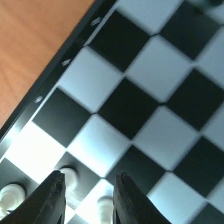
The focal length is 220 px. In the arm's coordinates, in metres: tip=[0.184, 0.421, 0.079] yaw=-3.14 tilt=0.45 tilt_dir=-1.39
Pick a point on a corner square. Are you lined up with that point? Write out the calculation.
Corner square: pixel (7, 174)
Where the gripper would land: (99, 151)
Gap right in the image ≈ -0.064 m
Gap up in the image ≈ -0.018 m
Image right, in the arm's axes = (cos(yaw), sin(yaw)) = (cos(-3.14), sin(-3.14)) = (-1.000, -0.002)
Image up, in the arm's axes = (-sin(yaw), cos(yaw)) = (0.002, -1.000)
Move = gap right × image right + gap up × image up = -0.064 × (-1.000, -0.002) + (-0.018) × (0.002, -1.000) = (0.064, 0.018) m
New position = tip + move = (0.184, 0.421) + (0.064, 0.018) = (0.248, 0.439) m
Length of the move = √(0.064² + 0.018²) = 0.066 m
Lined up (within 0.02 m)? 0.066 ≥ 0.02, so no
